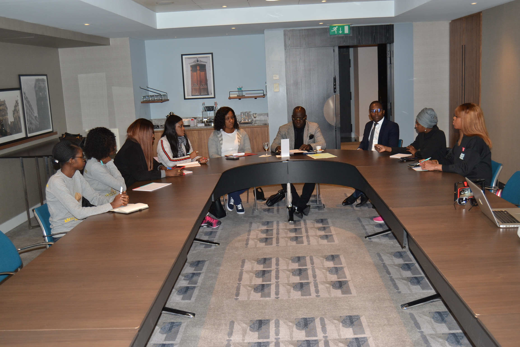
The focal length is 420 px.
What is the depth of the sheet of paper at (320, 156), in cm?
490.6
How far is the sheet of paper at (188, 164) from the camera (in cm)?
471.9
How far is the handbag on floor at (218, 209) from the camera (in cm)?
511.3
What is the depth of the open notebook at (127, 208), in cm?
301.8
